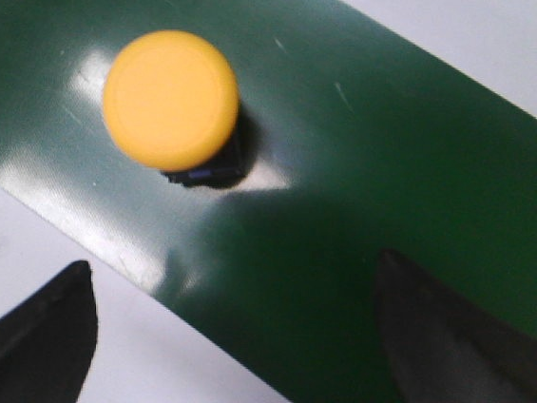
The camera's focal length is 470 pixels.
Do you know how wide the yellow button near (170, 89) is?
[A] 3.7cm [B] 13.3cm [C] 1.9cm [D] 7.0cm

A

